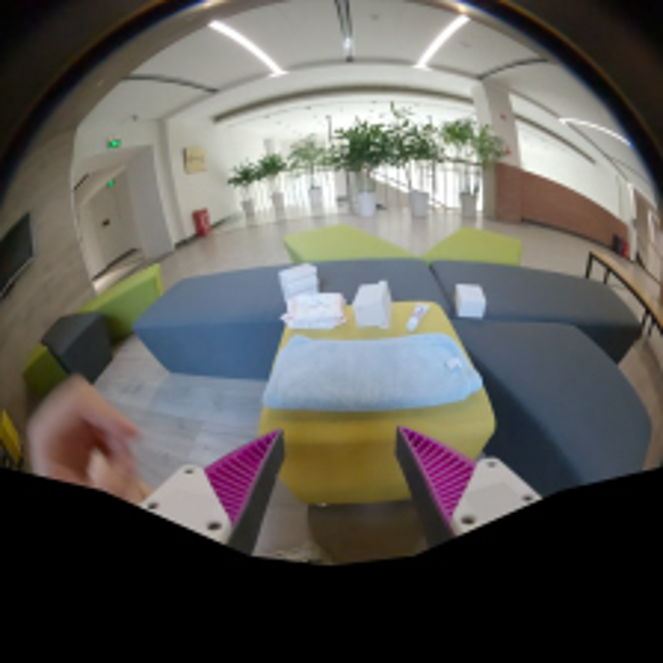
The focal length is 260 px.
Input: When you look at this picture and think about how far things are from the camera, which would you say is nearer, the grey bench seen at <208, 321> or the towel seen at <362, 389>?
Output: towel
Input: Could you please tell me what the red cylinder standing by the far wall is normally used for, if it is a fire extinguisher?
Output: Putting out fires
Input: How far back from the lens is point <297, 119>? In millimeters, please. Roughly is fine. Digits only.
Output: 5144
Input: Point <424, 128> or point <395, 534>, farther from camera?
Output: point <424, 128>
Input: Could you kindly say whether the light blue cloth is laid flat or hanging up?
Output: Laid flat
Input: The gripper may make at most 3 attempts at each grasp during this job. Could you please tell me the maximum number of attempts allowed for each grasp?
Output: 3 attempts
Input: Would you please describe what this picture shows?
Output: A gripper with two pink-lined jaws faces a yellow block with a light blue cloth and some white items on it, in a bright lounge with dark grey and green seating and potted plants.
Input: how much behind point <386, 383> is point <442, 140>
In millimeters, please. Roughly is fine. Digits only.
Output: 2599
